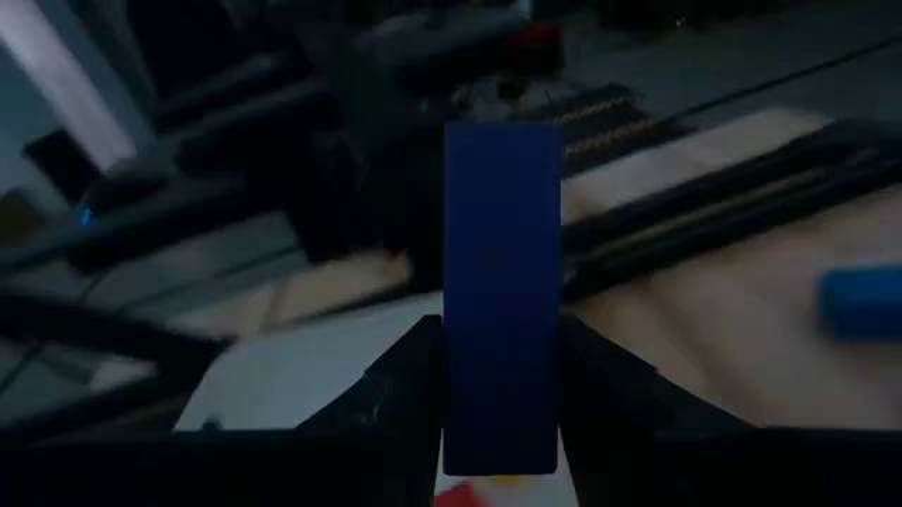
> distance from camera to the dark blue bar seen at (x=502, y=282)? A rough figure will do.
9 centimeters
> width of the dark blue bar seen at (x=502, y=282)? A rough figure will do.
2 centimeters
> I'm curious how long the dark blue bar seen at (x=502, y=282) is. A rough figure will do.
7 centimeters
